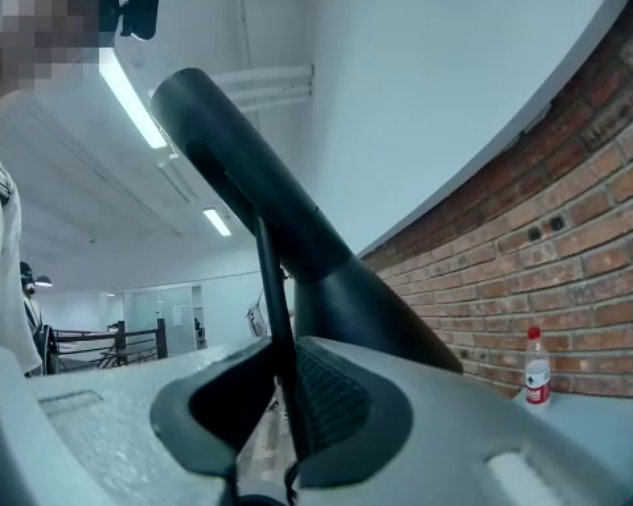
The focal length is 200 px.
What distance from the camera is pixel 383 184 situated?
839mm

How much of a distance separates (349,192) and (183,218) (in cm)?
420.9

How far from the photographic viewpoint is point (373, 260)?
1351 millimetres

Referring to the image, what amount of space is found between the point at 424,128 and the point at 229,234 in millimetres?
3960

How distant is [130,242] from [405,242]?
609.6cm

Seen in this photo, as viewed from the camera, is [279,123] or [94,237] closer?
[279,123]

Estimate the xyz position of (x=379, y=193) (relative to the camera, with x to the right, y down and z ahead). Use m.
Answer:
(0.294, -0.267, 0.890)

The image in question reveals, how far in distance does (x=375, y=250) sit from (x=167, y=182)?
334.3cm

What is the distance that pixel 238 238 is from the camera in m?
4.733

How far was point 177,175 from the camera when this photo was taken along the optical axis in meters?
1.799

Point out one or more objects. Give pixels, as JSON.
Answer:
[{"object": "stem", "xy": [270, 289]}]

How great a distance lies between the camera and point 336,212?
1486 mm

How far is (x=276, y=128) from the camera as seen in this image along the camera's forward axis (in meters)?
1.970

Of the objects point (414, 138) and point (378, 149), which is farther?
point (378, 149)

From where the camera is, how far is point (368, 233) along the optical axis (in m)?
1.082

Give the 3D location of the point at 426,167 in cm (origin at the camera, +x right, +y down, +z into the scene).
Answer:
(36.0, -26.7, 58.8)

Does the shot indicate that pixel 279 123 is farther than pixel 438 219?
Yes

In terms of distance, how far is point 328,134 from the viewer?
50.03 inches
